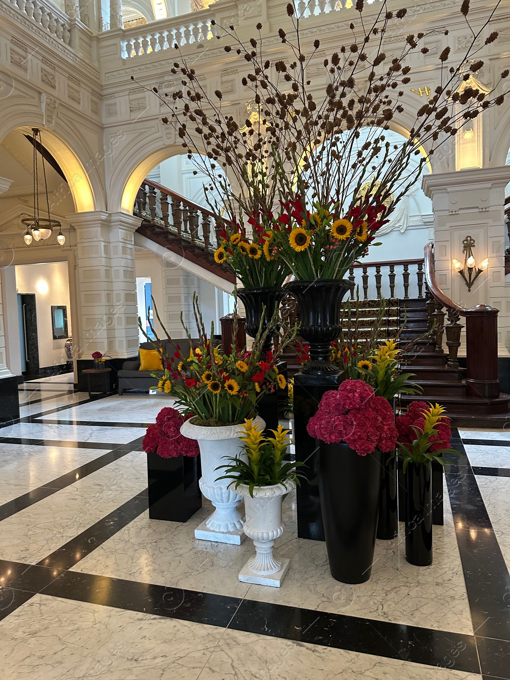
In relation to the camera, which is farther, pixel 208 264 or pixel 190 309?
pixel 190 309

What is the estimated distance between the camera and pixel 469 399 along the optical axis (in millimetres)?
4484

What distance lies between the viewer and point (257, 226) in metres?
1.88

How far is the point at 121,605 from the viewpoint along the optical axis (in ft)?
5.49

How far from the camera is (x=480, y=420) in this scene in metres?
4.31

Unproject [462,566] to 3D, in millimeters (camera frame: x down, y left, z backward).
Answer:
(929, -851, -1865)

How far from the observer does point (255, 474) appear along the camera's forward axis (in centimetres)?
176

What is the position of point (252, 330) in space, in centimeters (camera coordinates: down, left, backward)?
(-5, 1, -231)

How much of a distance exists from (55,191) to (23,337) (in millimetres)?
3919

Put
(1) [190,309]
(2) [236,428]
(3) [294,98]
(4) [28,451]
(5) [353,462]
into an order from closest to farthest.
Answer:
(3) [294,98], (5) [353,462], (2) [236,428], (4) [28,451], (1) [190,309]

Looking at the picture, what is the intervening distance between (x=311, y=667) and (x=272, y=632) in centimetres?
18

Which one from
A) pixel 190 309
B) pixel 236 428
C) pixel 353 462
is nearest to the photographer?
pixel 353 462

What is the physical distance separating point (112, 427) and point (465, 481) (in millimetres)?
3430

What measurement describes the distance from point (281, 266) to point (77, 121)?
236 inches

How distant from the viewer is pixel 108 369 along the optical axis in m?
7.12

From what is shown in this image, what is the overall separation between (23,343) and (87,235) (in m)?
4.51

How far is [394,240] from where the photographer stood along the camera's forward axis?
10.2m

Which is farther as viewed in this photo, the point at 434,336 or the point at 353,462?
the point at 434,336

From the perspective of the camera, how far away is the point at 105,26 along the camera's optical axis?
7.40 meters

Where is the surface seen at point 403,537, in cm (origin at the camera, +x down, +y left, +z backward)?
(92, -69, -211)

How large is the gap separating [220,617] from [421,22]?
6956mm

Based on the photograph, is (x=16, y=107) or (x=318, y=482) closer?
(x=318, y=482)

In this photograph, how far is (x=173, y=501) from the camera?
235 centimetres
